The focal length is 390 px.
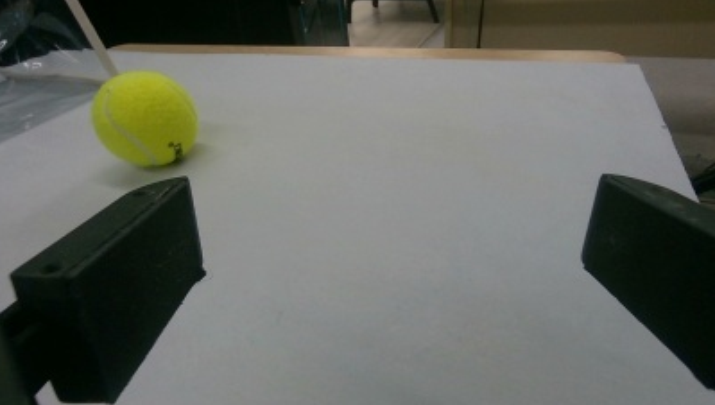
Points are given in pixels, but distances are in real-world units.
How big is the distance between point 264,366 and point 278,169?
14.7 centimetres

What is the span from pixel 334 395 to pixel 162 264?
0.092m

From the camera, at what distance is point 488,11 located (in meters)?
1.430

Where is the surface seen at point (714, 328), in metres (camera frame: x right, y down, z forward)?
(0.058, 0.021, 0.062)

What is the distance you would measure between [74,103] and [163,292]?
18.09 inches

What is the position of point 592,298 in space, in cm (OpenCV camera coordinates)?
(9.6, 3.9, 15.7)

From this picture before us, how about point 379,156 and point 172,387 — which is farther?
point 379,156

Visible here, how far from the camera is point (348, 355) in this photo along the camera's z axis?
0.501ft

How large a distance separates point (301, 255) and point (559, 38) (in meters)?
1.629

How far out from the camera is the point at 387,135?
288mm

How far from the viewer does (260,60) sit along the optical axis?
47.6 cm

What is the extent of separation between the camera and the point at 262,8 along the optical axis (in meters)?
1.434

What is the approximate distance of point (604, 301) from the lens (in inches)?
6.11

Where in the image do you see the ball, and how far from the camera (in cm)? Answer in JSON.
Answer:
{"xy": [147, 117], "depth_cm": 25.2}

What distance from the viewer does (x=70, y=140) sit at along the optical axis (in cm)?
34.8

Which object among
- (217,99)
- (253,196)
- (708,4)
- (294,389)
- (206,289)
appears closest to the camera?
(294,389)

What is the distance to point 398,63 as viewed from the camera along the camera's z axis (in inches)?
16.01

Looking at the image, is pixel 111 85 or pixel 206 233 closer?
pixel 206 233
